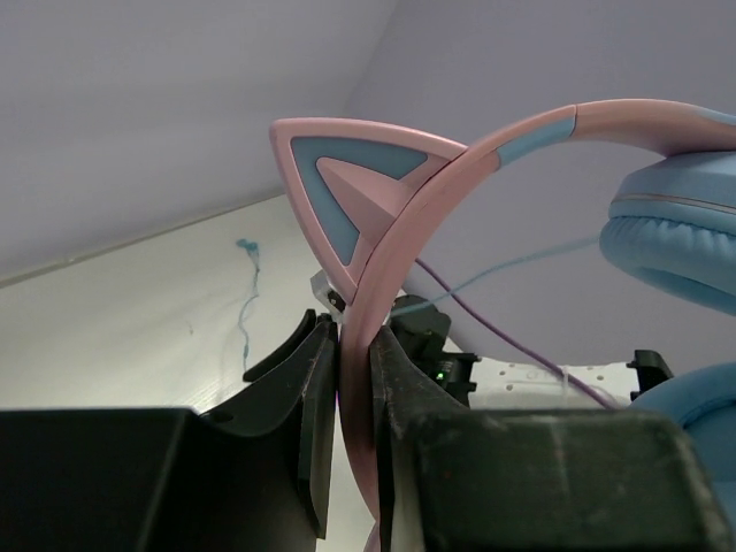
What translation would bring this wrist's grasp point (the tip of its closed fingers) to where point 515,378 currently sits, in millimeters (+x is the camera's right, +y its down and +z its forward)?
(173, 95, 370)

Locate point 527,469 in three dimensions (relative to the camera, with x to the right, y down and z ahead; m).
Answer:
(0.011, 0.013, 0.031)

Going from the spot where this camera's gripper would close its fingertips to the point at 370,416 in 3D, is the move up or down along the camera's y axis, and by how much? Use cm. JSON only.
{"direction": "down", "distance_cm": 2.3}

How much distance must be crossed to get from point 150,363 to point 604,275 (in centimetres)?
74.7

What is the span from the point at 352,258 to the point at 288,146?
0.115 ft

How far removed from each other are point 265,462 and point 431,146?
0.096m

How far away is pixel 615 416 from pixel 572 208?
0.805 m

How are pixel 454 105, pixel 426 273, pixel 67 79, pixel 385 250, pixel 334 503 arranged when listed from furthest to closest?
pixel 426 273, pixel 454 105, pixel 334 503, pixel 67 79, pixel 385 250

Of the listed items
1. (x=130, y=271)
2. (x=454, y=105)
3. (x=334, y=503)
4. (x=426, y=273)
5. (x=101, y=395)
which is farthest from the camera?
(x=426, y=273)

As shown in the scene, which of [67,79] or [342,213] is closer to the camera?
[342,213]

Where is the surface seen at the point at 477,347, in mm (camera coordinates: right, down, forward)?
(230, 141, 970)

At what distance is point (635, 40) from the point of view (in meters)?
0.620

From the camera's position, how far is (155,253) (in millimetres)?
782

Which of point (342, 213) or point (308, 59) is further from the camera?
point (308, 59)

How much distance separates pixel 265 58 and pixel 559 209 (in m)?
0.541

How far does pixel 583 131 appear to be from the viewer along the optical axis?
12.6cm

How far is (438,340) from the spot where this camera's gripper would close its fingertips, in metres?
0.377

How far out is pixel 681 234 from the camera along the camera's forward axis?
0.127m

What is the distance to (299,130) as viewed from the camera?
0.121m

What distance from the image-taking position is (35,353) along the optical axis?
1.956 feet

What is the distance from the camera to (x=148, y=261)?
765 millimetres

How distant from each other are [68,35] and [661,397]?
23.43 inches

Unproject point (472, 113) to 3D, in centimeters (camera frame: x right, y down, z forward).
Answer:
(18.0, -30.2, 79.9)

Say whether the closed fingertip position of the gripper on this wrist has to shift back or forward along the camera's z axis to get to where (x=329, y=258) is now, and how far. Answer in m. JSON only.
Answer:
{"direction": "back", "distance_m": 0.024}

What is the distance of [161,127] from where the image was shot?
0.645 meters

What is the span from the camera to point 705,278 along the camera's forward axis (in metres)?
0.127

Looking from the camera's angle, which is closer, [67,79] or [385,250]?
[385,250]
